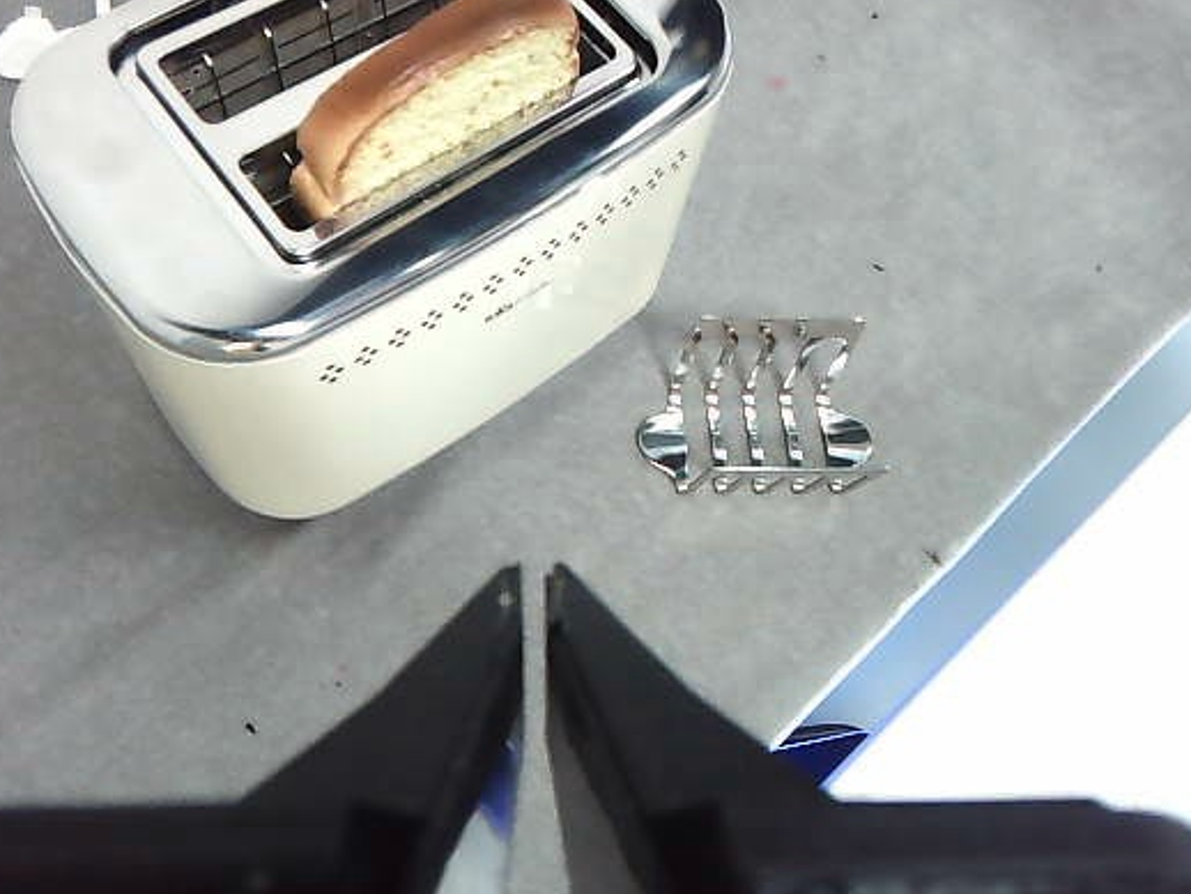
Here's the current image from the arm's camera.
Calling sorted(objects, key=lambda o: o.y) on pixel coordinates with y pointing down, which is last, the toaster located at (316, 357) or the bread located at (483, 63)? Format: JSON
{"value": "the toaster"}
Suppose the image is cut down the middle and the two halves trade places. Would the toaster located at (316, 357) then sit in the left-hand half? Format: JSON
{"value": "no"}
